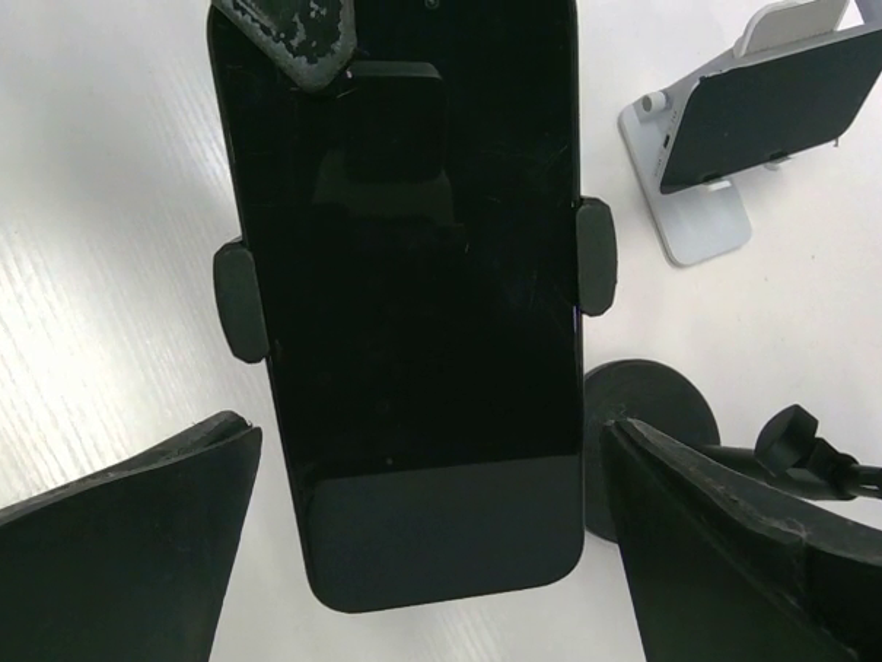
**Question:** How far am I from the phone stand at (763, 102), measured at the fingertips, in inches? Roughly is fine.
**Answer:** Measured from the fingertips, the phone stand at (763, 102) is 11 inches away.

**Question:** In the approach direction, what's the distance between the fingertips and the white folding stand at (703, 222), in inches? Roughly is fine.
**Answer:** In the pointing direction, the distance still to close between the jaws and the white folding stand at (703, 222) is 10 inches.

**Question:** For the next grasp on the white folding stand at (703, 222), shift left or shift right?
**Answer:** In this image, the white folding stand at (703, 222) sits on the gripper's right.

